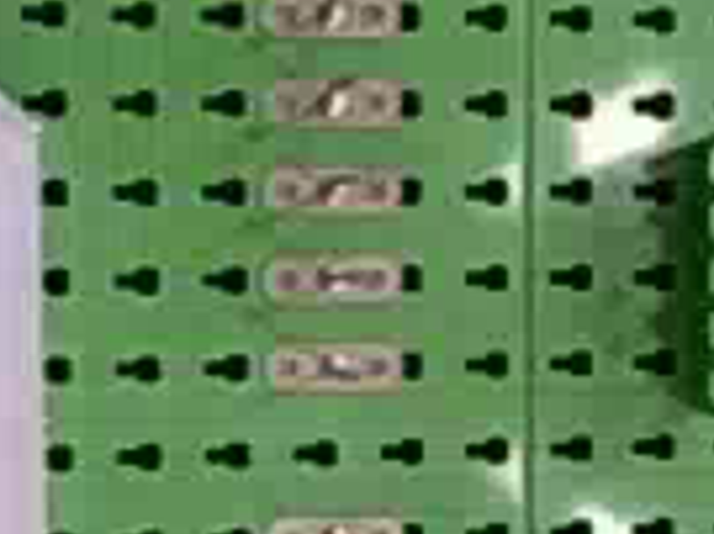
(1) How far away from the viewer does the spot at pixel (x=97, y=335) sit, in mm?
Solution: 696
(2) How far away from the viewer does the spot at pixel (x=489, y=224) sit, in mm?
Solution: 718
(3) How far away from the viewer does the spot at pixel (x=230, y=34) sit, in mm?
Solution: 710
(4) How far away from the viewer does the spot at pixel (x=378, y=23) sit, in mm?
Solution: 718
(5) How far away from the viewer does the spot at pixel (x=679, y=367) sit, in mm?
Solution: 725
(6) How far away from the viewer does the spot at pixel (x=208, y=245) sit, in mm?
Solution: 704
